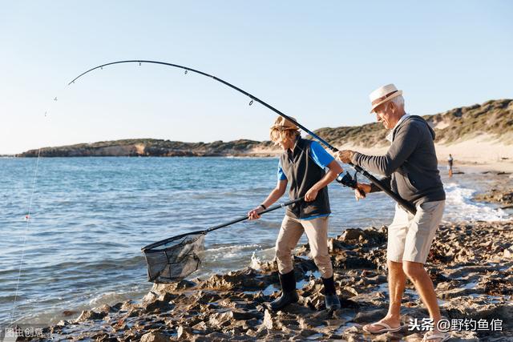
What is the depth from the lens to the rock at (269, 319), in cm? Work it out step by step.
Opposite edges: (267, 309), (267, 329)
Physical span across the view ≈ 19.9 cm
Apparent span = 329 - 309 = 20 px
Focal length ≈ 520 px
Depth = focal length * physical span / apparent span = 520 * 19.9 / 20 = 517.4 cm
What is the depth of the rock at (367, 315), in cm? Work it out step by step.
Opposite edges: (353, 319), (385, 313)
Physical span across the view ≈ 32.4 cm
Apparent span = sqrt((385 - 353)^2 + (319 - 313)^2) = 33 px
Depth = focal length * physical span / apparent span = 520 * 32.4 / 33 = 510.5 cm
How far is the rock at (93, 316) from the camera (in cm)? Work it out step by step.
Opposite edges: (77, 318), (107, 314)
Physical span across the view ≈ 36.1 cm
Apparent span = sqrt((107 - 77)^2 + (318 - 314)^2) = 30 px
Depth = focal length * physical span / apparent span = 520 * 36.1 / 30 = 625.7 cm
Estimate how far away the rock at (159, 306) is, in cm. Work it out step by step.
Opposite edges: (145, 306), (171, 305)
Physical span across the view ≈ 31.2 cm
Apparent span = sqrt((171 - 145)^2 + (306 - 305)^2) = 26 px
Depth = focal length * physical span / apparent span = 520 * 31.2 / 26 = 624.0 cm
